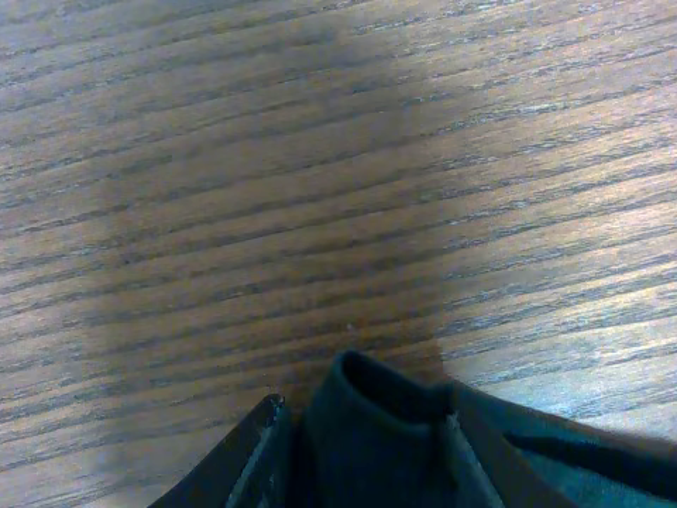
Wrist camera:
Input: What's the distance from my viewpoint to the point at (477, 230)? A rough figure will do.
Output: Maybe 4 in.
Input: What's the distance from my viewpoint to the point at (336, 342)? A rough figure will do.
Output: Maybe 4 in.
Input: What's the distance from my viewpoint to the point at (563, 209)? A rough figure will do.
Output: Maybe 4 in.
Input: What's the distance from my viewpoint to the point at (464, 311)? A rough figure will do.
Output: Maybe 4 in.
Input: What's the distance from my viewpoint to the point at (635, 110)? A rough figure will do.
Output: Maybe 4 in.
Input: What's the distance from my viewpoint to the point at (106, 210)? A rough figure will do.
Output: Maybe 4 in.
